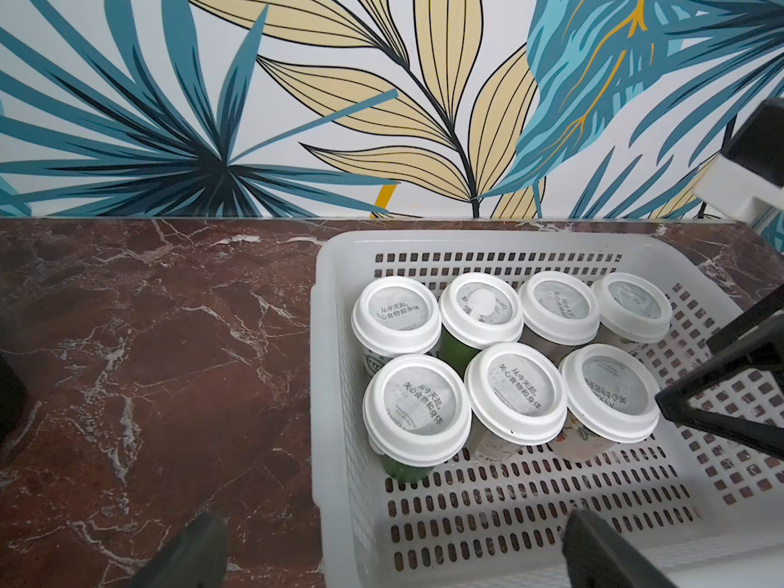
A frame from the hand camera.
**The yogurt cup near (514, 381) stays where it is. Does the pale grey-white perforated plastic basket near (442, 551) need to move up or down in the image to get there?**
up

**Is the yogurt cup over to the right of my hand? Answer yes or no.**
yes

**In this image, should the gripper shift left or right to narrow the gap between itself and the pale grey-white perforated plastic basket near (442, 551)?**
right

